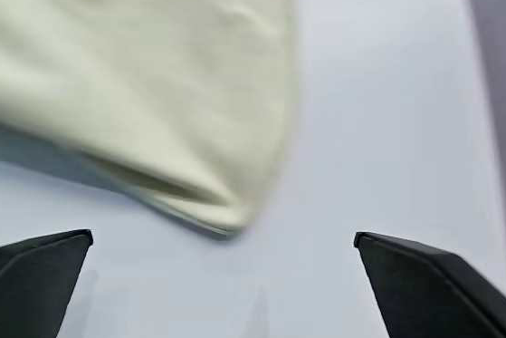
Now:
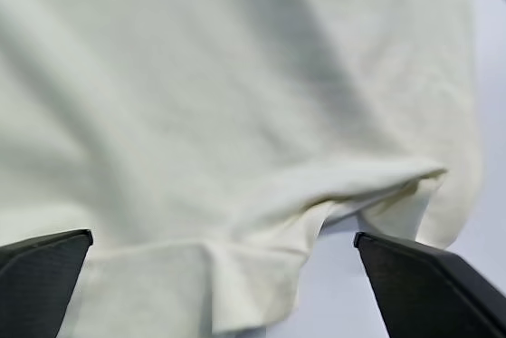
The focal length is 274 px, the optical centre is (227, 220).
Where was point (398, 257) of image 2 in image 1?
on the gripper
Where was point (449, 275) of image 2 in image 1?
on the gripper
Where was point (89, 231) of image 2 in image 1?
on the gripper
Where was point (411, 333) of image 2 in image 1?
on the gripper
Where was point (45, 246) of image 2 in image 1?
on the gripper
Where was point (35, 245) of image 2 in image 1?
on the gripper
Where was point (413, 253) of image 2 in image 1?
on the gripper
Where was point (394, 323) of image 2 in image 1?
on the gripper
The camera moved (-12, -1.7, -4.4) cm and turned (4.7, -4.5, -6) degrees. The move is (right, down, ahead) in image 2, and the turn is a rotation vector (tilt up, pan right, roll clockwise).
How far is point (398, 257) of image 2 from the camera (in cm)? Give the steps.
Same point in image 1: it moves with the camera, so can't triangulate
Depth by eye ≈ 7.6 cm
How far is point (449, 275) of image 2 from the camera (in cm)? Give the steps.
Same point in image 1: it moves with the camera, so can't triangulate
Depth by eye ≈ 6.0 cm
